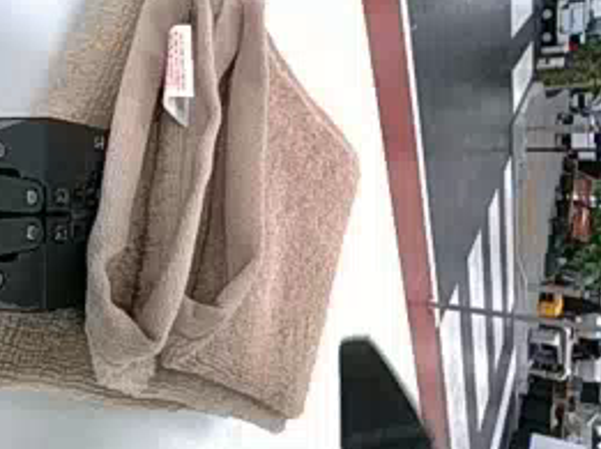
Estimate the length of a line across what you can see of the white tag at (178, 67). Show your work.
Actual size ≈ 4.3 cm
Endpoints: (178, 26), (178, 123)
Apparent size = 123 − 26 = 97 px
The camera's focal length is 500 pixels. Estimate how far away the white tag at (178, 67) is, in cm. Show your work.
Depth = focal length × actual size / apparent size = 500 × 4.3 / 97 = 22.2 cm
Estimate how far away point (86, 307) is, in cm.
21.7
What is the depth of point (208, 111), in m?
0.22
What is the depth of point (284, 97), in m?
0.30
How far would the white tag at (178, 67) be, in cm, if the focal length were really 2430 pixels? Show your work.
Depth = focal length × actual size / apparent size = 2430 × 4.3 / 97 = 107.7 cm
